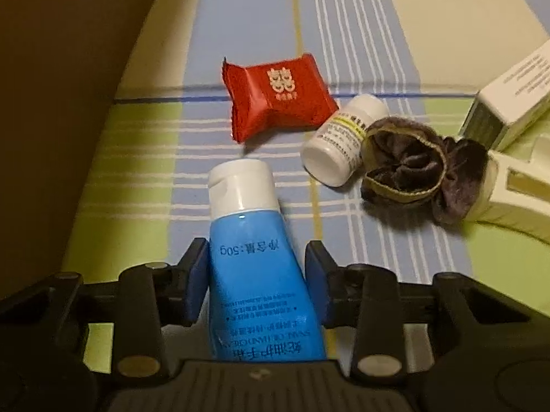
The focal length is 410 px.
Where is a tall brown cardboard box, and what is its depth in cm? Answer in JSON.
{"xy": [11, 74], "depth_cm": 12.2}
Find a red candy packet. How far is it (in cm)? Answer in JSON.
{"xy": [278, 97], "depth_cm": 20.8}
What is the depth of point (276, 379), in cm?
5.8
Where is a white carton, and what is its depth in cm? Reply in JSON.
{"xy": [529, 86], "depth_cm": 19.2}
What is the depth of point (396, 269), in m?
0.18
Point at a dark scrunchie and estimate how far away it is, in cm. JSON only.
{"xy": [418, 168], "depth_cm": 16.7}
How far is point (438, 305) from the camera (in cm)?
8.1
